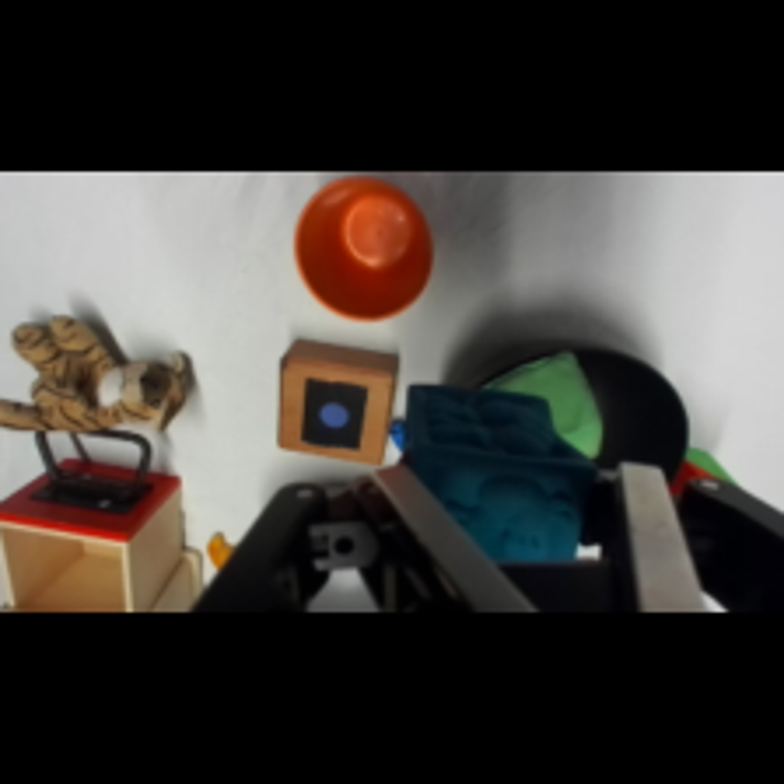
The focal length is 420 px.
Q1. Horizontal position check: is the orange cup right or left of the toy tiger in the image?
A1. right

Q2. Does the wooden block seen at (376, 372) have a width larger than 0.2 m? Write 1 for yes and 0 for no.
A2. 0

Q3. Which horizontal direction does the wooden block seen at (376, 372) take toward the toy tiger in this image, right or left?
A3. left

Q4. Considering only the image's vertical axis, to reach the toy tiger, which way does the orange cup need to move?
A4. down

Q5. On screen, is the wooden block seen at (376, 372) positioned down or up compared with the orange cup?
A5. down

